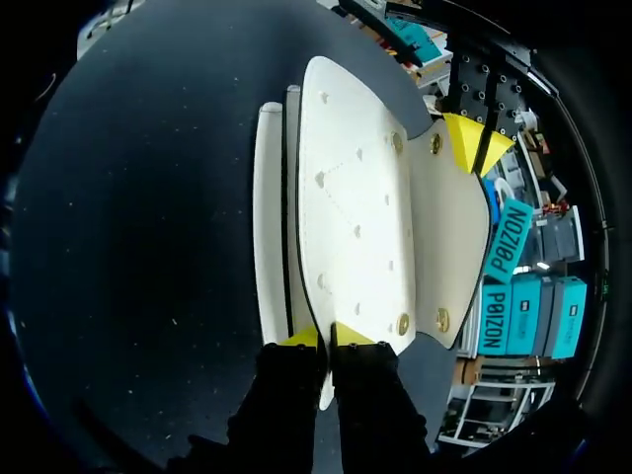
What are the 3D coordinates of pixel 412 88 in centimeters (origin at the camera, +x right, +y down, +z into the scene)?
(24.5, -45.1, 43.9)

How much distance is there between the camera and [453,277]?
13.7 cm

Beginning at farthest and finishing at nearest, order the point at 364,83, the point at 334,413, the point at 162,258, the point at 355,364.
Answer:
the point at 364,83, the point at 334,413, the point at 162,258, the point at 355,364

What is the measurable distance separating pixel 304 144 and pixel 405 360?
0.270 meters

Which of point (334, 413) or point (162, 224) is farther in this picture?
point (334, 413)

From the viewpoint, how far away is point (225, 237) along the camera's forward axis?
0.117m

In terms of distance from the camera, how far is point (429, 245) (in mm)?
162

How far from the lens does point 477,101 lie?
0.078 m

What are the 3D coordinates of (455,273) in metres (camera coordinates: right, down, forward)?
(0.096, 0.021, 0.135)

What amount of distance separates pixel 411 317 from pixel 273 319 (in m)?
0.120

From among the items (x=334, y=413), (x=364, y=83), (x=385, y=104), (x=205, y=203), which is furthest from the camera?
(x=385, y=104)

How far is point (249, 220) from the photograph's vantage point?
12.8cm

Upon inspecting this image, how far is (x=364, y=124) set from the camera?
0.127 metres

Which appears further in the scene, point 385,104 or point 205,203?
point 385,104

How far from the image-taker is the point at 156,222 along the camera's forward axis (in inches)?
3.49

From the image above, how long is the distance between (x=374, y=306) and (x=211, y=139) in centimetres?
16.0

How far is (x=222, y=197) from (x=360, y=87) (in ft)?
0.412

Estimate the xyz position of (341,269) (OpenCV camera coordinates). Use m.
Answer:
(0.008, 0.013, 0.113)

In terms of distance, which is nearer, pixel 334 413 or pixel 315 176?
pixel 315 176

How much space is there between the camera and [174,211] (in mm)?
96

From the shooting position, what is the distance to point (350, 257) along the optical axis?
0.119 metres

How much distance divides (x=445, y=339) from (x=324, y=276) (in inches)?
4.94

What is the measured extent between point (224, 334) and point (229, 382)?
35 millimetres
